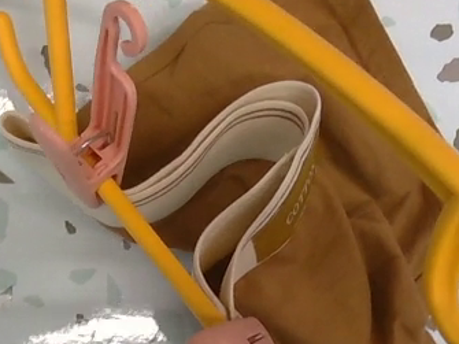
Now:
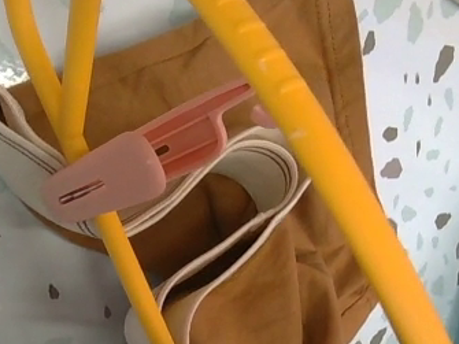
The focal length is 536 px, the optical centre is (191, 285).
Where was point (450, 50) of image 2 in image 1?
out of view
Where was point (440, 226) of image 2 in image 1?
out of view
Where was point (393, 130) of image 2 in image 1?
[446, 27]
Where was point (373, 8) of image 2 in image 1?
out of view
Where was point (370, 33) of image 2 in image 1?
out of view
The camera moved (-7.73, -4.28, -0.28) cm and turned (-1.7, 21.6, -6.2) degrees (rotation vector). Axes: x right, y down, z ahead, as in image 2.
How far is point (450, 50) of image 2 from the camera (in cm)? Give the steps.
Match in image 1: out of view, so can't triangulate
Depth ≈ 30.9 cm
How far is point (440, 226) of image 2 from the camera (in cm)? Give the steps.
Match in image 1: out of view, so can't triangulate
Depth ≈ 35.6 cm
